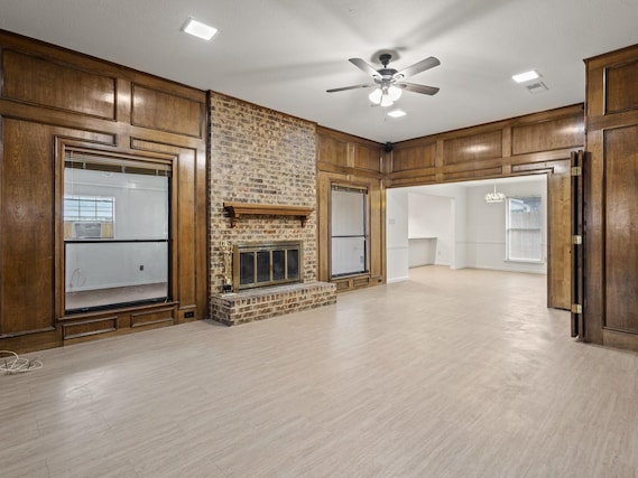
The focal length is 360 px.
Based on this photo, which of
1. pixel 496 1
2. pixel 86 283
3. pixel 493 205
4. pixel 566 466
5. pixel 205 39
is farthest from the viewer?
pixel 493 205

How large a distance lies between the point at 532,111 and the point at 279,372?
18.5 ft

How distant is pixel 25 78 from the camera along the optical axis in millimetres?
3785

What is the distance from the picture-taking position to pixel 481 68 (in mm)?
4243

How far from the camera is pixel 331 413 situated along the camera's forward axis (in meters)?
2.45

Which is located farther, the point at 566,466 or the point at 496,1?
the point at 496,1

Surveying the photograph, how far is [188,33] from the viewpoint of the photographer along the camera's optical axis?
355cm

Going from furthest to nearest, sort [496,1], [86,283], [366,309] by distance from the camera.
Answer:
[366,309] → [86,283] → [496,1]

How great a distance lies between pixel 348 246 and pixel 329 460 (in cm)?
569

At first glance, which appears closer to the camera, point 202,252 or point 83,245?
point 83,245

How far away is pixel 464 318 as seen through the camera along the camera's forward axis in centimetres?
500

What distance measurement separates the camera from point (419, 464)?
6.24 feet

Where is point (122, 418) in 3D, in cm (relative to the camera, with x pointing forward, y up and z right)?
(246, -121, -132)

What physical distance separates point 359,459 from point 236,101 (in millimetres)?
4956

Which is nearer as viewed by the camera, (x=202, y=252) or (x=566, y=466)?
(x=566, y=466)

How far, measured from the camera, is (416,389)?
2.80 metres

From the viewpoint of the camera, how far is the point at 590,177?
387 centimetres

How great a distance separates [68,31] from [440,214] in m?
10.9

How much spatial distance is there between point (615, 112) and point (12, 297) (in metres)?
6.53

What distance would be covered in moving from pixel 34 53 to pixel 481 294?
7.43 m

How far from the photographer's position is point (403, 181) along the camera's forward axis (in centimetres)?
776

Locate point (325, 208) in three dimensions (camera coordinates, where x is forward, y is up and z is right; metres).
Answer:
(6.85, 0.58, 0.13)

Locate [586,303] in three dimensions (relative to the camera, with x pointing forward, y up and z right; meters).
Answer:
(3.92, -0.73, 3.01)
